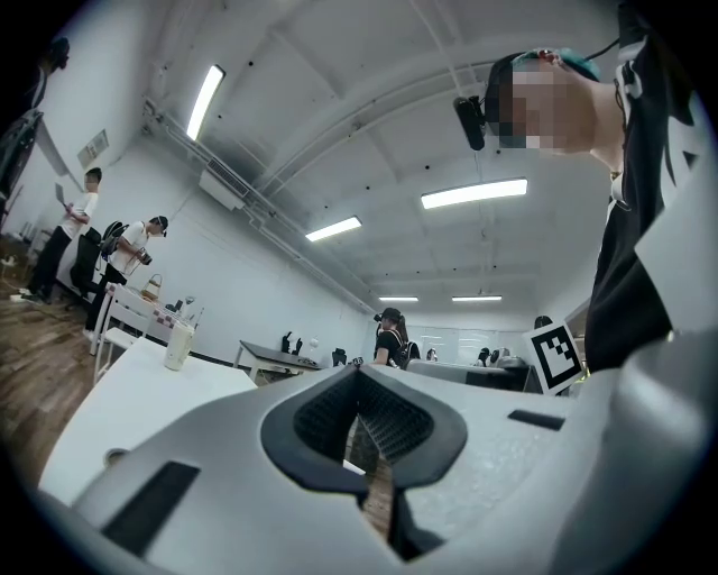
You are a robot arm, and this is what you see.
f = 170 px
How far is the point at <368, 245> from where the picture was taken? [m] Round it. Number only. 4.4
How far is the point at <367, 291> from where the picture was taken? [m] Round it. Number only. 6.5
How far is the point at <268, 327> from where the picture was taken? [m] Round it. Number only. 3.6
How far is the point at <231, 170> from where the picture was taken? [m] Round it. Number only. 2.0
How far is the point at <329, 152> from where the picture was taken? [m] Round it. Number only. 2.0
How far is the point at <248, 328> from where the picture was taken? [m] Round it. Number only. 3.3
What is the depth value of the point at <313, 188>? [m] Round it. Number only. 3.0
